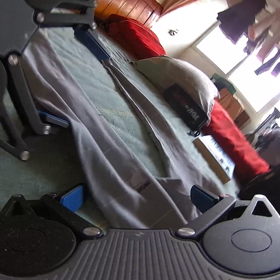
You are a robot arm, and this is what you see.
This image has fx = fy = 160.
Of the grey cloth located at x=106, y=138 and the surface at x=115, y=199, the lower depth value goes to the surface at x=115, y=199.
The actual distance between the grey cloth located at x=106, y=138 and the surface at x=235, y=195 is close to 52.6 cm.
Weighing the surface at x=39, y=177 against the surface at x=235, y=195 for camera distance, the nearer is the surface at x=39, y=177.
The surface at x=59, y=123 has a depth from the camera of 12.7 cm.
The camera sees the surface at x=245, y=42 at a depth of 169.3 cm.
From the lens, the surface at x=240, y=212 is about 7.4 cm away.
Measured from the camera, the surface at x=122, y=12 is 110.4 cm away.
